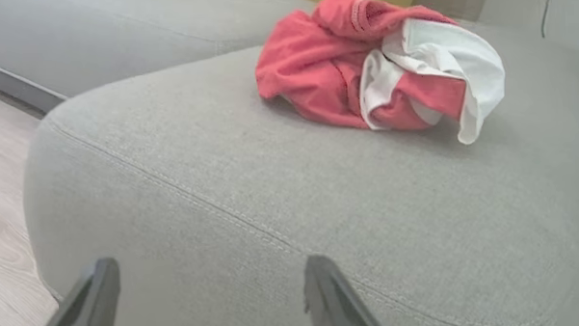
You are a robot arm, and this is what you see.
**The garment at column 376, row 66 width? No need to be exact. Use a full sentence.**
Measured across, the garment at column 376, row 66 comes to 111 millimetres.

**please estimate depth for the garment at column 376, row 66
No need to be exact. Use a full sentence.**
The image puts the garment at column 376, row 66 at a depth of 442 millimetres.

**I'm curious how long the garment at column 376, row 66 is. No need to be exact. Use a full sentence.**
Judging from the image, the garment at column 376, row 66 is about 228 millimetres long.

